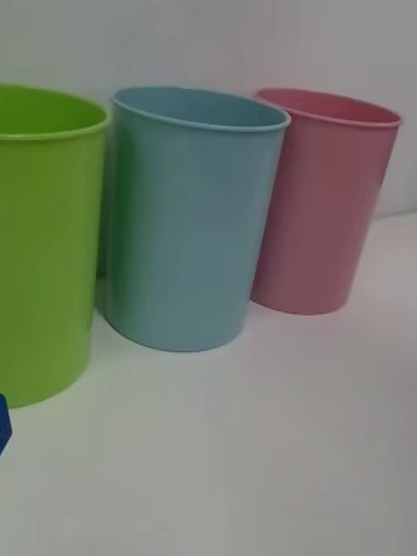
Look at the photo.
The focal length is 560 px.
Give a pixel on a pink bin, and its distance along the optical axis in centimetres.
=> (321, 198), 56.4 cm
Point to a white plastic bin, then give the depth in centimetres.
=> No white plastic bin visible
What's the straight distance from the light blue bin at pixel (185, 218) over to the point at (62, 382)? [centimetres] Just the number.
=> 17.1
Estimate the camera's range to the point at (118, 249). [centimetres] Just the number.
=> 52.1
